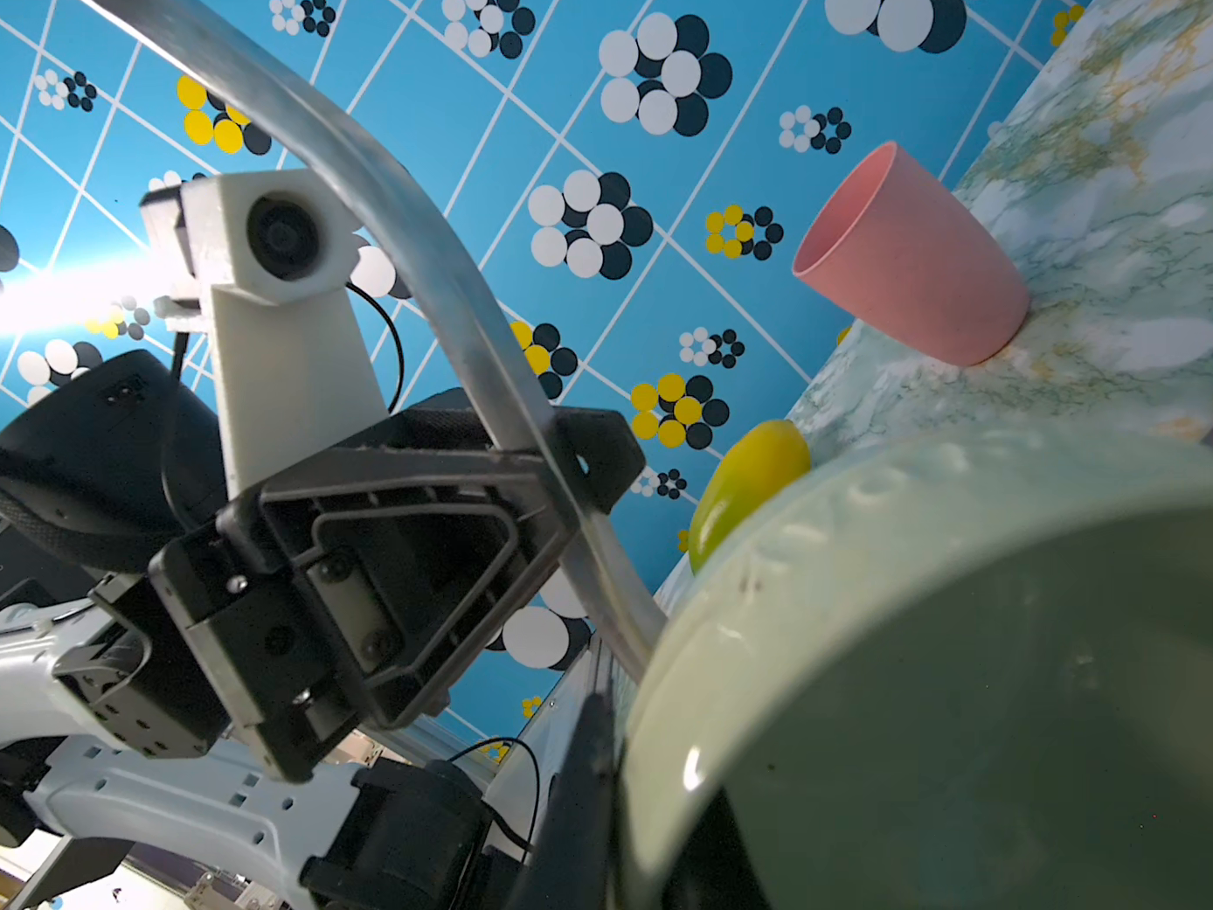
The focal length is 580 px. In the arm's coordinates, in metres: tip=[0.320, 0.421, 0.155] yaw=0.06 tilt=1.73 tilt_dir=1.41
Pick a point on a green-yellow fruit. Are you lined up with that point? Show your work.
Green-yellow fruit: at (766, 459)
Going straight down, the gripper lands: below the image
Offset right in the image ~ 0.019 m
Offset up in the image ~ 0.298 m
Image right, in the arm's axes = (cos(yaw), sin(yaw)) = (cos(0.06), sin(0.06)) = (0.998, 0.060)
Image up, in the arm's axes = (-sin(yaw), cos(yaw)) = (-0.060, 0.998)
Move = offset right * image right + offset up * image up = 0.019 * (0.998, 0.060) + 0.298 * (-0.060, 0.998) = (0.001, 0.299) m
Goal = tip + move = (0.320, 0.421) + (0.001, 0.299) = (0.321, 0.720) m
Length of the move = sqrt(0.001**2 + 0.299**2) = 0.299 m
Lined up (within 0.02 m)? 0.299 >= 0.02, so no
